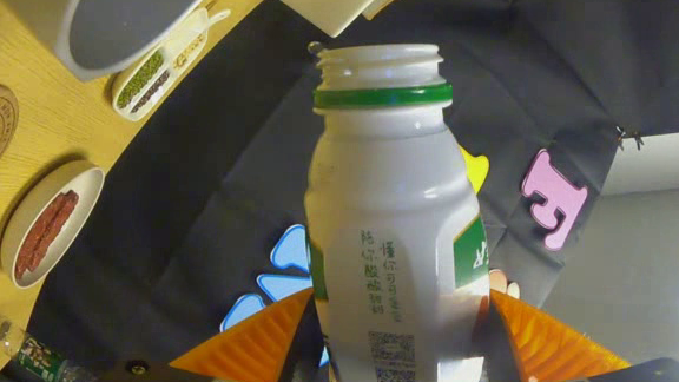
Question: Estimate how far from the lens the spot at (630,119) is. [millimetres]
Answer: 984 mm

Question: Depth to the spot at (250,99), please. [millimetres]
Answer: 755 mm

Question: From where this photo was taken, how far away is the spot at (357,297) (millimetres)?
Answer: 98 mm

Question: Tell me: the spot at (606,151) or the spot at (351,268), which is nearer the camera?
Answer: the spot at (351,268)

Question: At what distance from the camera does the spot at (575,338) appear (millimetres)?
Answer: 89 mm

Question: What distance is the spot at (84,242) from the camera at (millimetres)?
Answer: 661 mm

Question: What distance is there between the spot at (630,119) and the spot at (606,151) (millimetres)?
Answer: 171 mm

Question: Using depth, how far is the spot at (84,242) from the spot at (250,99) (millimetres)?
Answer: 496 mm

